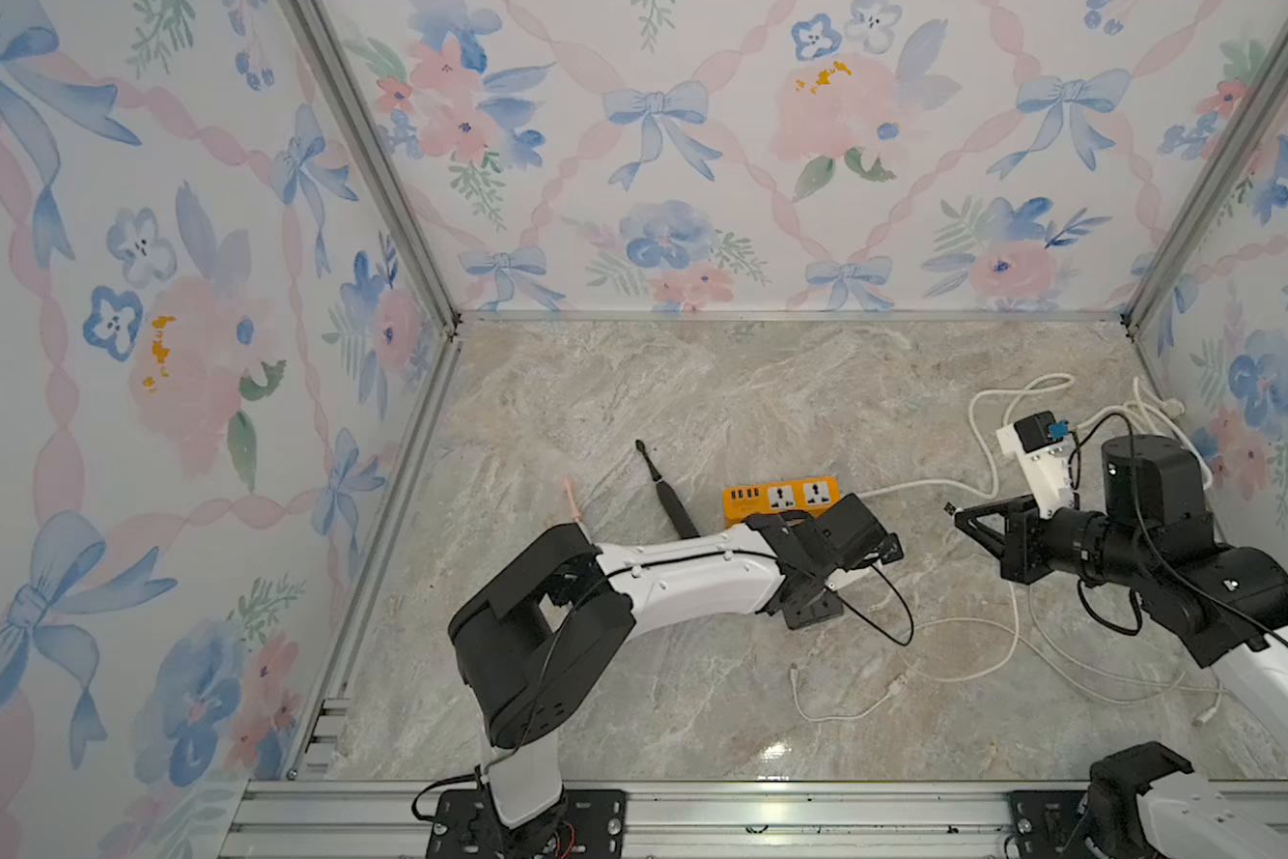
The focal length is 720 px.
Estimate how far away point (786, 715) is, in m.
0.83
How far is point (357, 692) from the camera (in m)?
0.85
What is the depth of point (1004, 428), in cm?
67.3
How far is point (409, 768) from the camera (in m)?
0.80
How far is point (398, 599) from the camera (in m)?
0.92
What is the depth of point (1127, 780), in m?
0.66
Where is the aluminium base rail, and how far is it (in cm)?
(986, 857), 74.2 cm
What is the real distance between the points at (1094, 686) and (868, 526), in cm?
39.0
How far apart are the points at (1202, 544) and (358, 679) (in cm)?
89.9
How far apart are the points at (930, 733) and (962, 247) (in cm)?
72.4
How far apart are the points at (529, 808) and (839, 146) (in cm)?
87.3
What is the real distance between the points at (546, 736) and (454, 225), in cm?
86.0
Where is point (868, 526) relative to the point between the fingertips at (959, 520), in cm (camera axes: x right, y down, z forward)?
-9.8, 0.0, -3.3
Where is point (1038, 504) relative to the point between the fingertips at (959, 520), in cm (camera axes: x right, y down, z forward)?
4.4, -3.0, -9.1
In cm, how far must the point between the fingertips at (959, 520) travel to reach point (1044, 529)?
10.6
